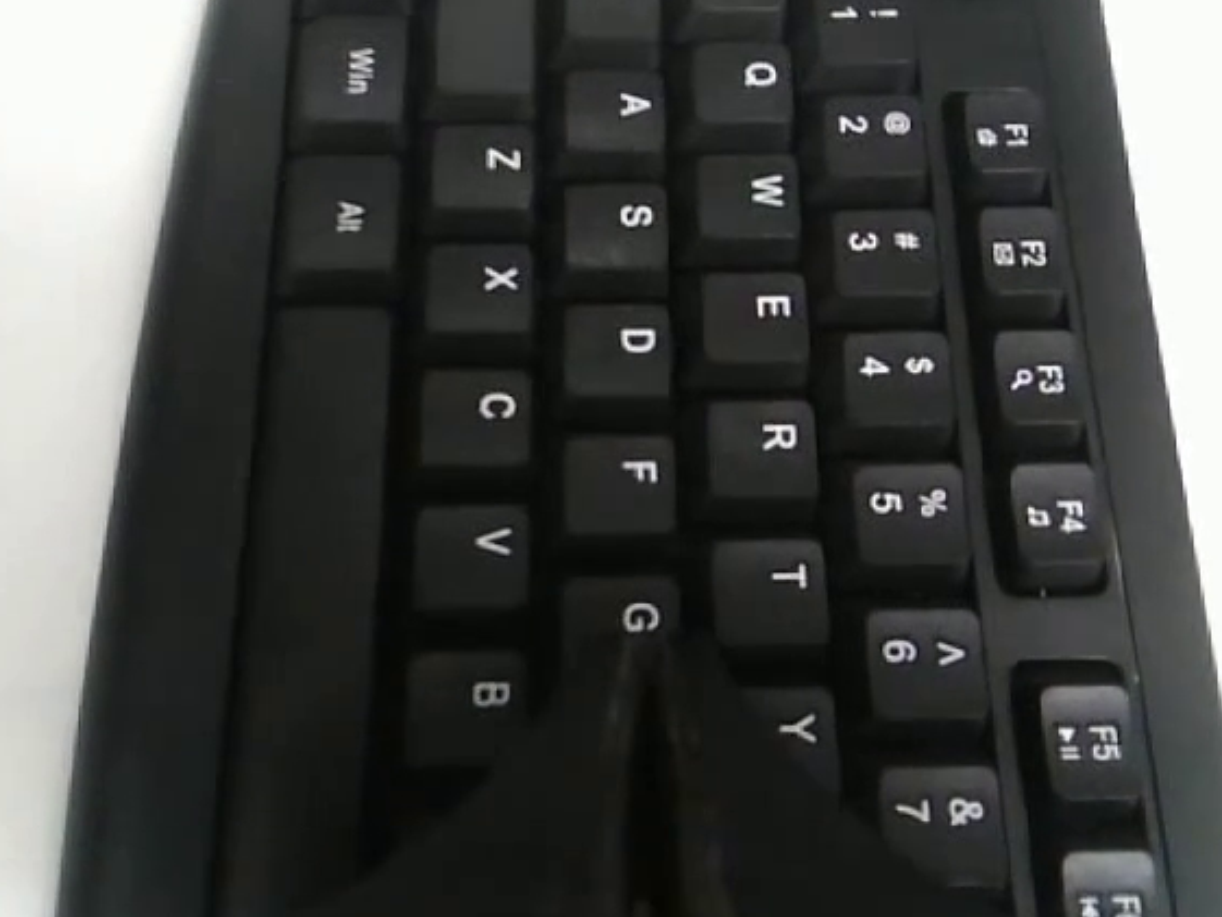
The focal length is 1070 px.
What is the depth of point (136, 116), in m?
0.17
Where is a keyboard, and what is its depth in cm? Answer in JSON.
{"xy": [582, 314], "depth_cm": 14.7}
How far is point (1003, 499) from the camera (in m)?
0.14
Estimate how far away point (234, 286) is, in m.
0.15
